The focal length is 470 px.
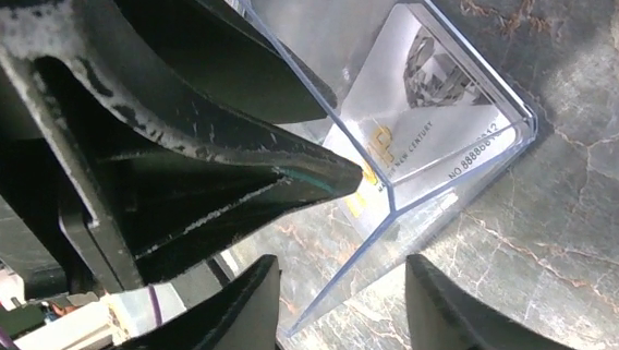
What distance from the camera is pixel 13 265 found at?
11.9 centimetres

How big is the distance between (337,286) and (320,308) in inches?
1.26

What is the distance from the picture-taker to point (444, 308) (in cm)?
9.3

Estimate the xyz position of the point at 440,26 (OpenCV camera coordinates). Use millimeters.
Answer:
(41, -46, 146)

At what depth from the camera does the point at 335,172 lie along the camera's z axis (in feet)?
0.489

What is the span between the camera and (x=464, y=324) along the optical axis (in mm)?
84

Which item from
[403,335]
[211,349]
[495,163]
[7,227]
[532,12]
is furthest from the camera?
[403,335]

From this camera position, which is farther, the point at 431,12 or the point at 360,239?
the point at 360,239

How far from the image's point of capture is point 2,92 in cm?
8.8

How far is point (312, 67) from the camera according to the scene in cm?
20.5

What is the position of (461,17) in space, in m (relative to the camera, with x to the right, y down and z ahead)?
(0.046, -0.047, 0.141)

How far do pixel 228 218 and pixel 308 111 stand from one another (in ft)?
0.178

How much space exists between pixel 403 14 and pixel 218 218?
0.089 metres

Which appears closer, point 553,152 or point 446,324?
point 446,324

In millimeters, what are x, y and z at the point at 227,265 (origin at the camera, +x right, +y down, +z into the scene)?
(-66, 74, 385)

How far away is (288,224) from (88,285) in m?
0.146

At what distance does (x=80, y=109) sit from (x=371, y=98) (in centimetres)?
11.5

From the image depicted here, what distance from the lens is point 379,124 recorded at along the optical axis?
0.179 meters

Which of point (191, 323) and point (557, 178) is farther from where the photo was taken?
point (557, 178)

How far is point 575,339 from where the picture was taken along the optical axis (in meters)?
0.140

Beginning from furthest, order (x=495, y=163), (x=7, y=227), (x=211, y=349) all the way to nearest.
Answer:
(x=495, y=163), (x=7, y=227), (x=211, y=349)

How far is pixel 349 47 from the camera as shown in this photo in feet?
0.600

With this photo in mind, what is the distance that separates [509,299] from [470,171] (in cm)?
4.9
